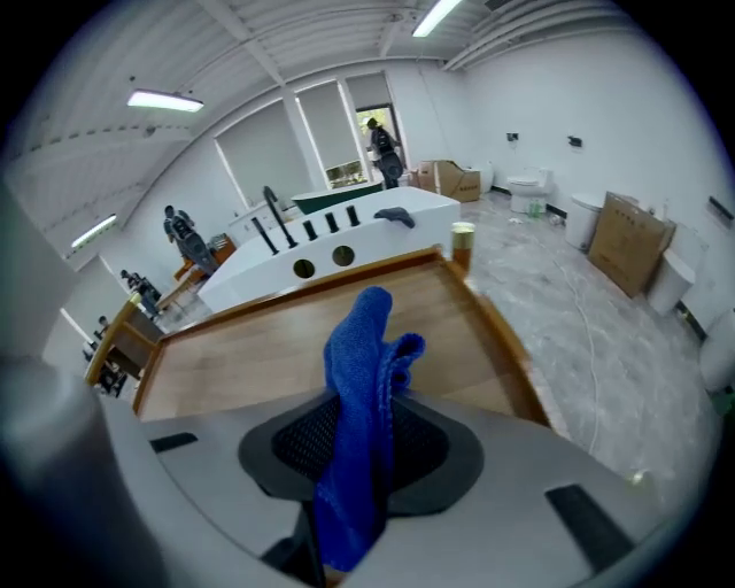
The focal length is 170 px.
Of the cloth located at x=362, y=392 and the spot at pixel x=511, y=225, which has the smaller depth?
(A) the cloth located at x=362, y=392 (B) the spot at pixel x=511, y=225
A
Of the spot at pixel x=351, y=147 and the spot at pixel x=232, y=402, which has the smaller depth?
(A) the spot at pixel x=351, y=147 (B) the spot at pixel x=232, y=402
B
Of the spot at pixel x=369, y=418 and the spot at pixel x=350, y=201, which has the smaller depth?
(A) the spot at pixel x=350, y=201 (B) the spot at pixel x=369, y=418
B
Of the spot at pixel x=279, y=170 and the spot at pixel x=230, y=350, which has the smaller depth?
(A) the spot at pixel x=279, y=170 (B) the spot at pixel x=230, y=350
B
